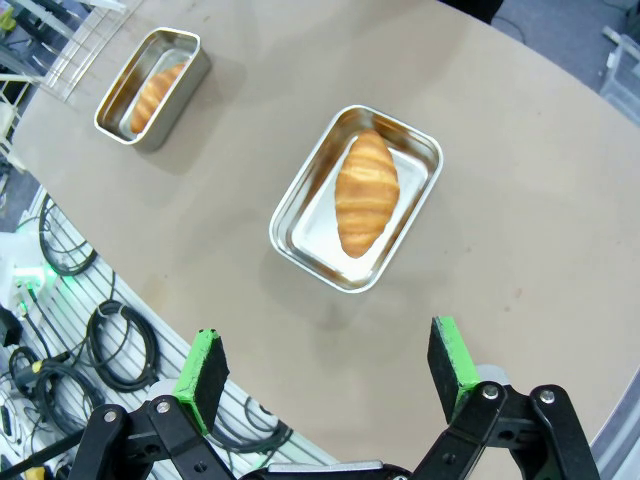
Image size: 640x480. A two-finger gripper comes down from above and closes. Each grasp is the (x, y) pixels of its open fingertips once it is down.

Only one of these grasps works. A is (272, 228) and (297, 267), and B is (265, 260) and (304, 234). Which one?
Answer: B

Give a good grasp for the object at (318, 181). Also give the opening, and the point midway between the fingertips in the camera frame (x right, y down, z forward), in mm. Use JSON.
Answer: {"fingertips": [[332, 177], [400, 216]], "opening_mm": 88, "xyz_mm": [51, -57, 400]}

